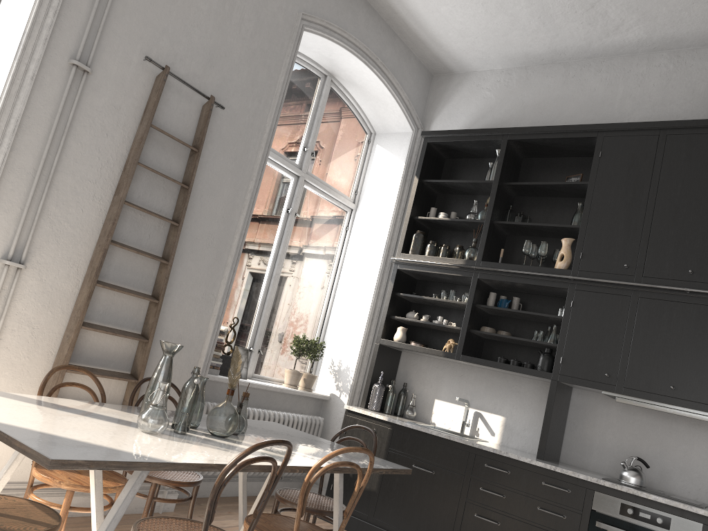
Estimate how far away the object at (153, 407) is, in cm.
264.8
